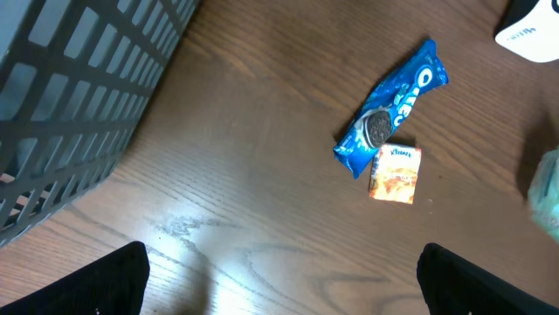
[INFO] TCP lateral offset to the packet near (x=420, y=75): 0.167 metres to the right.
